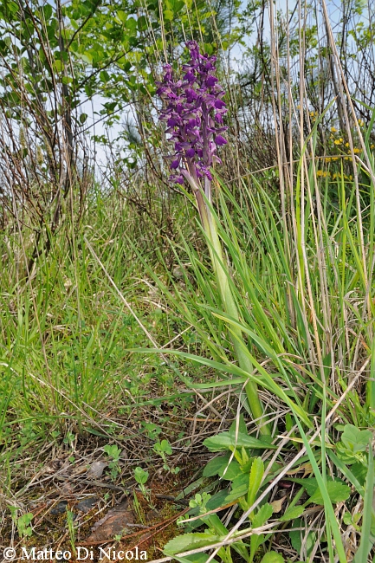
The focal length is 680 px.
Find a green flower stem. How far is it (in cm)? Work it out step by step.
Pixel: (229, 302)
Edge pixels: (190, 177), (266, 435)
Apparent span = √((266 - 190)² + (435 - 177)²) = 269 px
Actual span ≈ 22.2 cm
Depth = focal length · actual span / apparent span = 680 · 22.2 / 269 = 56.1 cm
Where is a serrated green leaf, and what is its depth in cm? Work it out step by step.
Pixel: (234, 442)
Edge pixels: (203, 442), (274, 446)
Apparent span = √((274 - 203)² + (446 - 442)²) = 71 px
Actual span ≈ 5.7 cm
Depth = focal length · actual span / apparent span = 680 · 5.7 / 71 = 54.6 cm
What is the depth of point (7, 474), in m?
0.643
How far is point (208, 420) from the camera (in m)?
0.625
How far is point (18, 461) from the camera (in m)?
0.669
